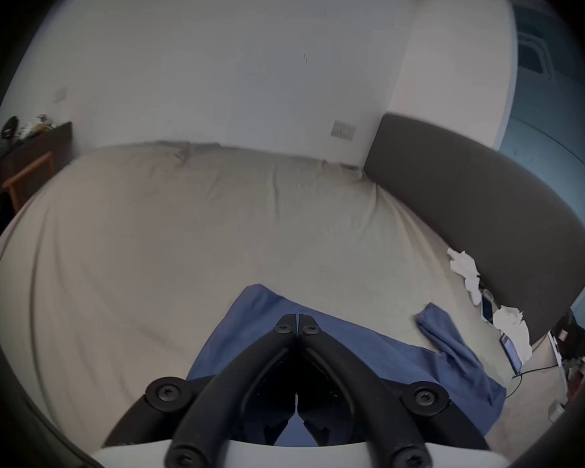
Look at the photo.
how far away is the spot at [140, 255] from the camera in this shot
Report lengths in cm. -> Approximately 31.6 centimeters
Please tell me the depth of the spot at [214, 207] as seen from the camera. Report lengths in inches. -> Approximately 20.2 inches
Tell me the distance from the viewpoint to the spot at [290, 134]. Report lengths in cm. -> Approximately 108.8 centimeters
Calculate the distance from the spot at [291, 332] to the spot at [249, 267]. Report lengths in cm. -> Approximately 29.8 centimeters
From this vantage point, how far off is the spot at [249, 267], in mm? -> Approximately 372 millimeters
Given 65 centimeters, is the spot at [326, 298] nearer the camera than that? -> Yes
